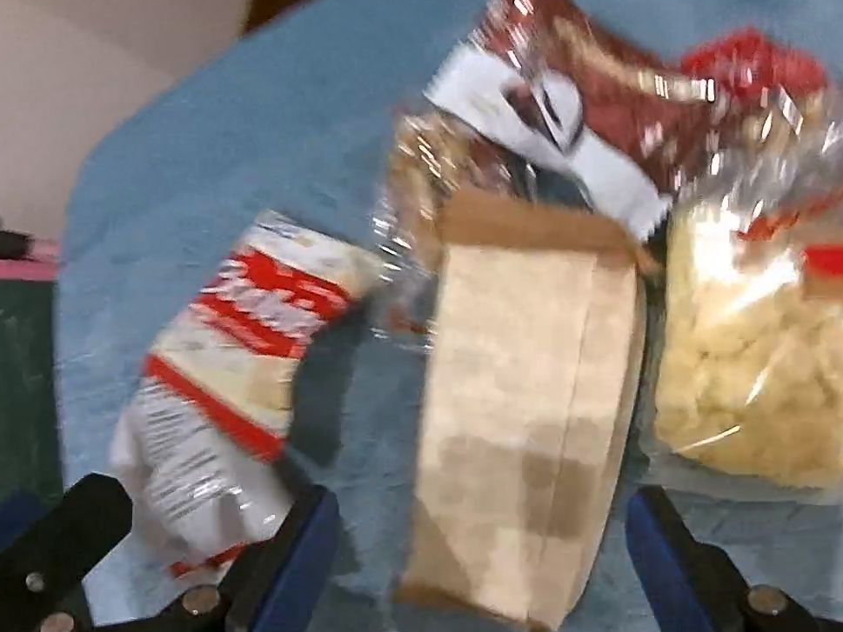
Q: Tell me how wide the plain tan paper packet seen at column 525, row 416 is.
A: 5.7cm
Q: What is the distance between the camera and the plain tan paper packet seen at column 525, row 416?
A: 13.9cm
